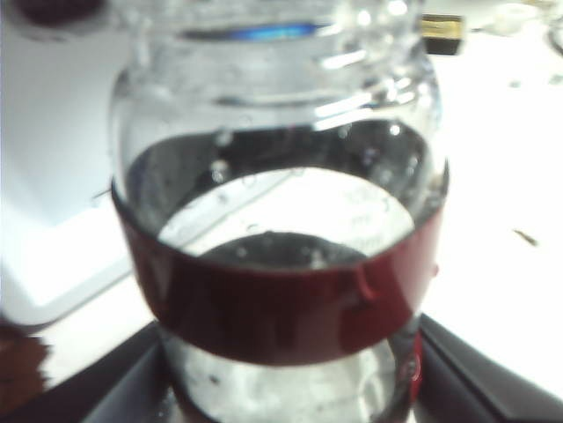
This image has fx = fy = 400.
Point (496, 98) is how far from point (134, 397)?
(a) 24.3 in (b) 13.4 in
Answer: b
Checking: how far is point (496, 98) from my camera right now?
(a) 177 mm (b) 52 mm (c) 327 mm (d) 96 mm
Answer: c
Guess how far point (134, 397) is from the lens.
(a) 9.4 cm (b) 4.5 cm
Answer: a
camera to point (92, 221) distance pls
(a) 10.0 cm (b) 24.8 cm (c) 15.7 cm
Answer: b
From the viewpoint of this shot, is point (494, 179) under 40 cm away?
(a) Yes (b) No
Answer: a
